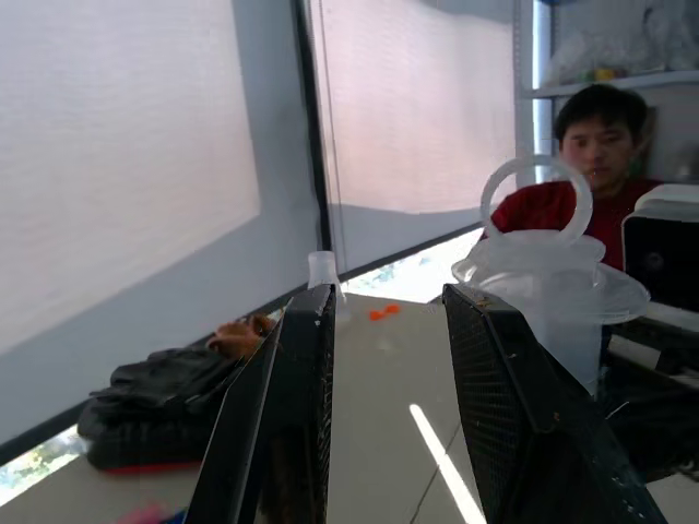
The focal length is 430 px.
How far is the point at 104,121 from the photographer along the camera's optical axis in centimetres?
73.6

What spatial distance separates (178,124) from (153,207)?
0.17 metres

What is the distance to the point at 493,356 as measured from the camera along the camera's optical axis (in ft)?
0.23

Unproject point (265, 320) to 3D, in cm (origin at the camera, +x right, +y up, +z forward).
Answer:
(-13.8, -9.8, 72.9)

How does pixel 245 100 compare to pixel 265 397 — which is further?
pixel 245 100

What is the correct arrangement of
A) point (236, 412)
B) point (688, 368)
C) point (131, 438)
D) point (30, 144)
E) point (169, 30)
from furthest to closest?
point (169, 30)
point (30, 144)
point (131, 438)
point (688, 368)
point (236, 412)

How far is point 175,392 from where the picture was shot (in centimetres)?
48.4

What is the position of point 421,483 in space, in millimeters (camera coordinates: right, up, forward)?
(72, -219, 424)

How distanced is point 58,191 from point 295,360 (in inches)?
30.73

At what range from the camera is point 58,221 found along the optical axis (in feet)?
2.27

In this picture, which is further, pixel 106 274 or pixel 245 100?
pixel 245 100

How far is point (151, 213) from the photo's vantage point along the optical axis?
817mm

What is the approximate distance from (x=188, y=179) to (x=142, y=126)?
130 millimetres

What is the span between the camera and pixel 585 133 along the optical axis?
3.417 ft

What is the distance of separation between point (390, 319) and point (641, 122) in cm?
81.9

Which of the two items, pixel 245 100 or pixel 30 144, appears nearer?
pixel 30 144

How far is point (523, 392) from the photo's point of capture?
0.204ft

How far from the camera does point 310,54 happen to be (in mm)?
1070

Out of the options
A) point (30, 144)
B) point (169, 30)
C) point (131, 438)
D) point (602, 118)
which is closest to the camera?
point (131, 438)

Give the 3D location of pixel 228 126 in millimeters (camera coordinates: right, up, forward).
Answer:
(-258, 296, 936)

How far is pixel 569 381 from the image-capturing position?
65 mm

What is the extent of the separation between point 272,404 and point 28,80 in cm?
80.6

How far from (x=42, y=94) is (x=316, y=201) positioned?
2.187ft
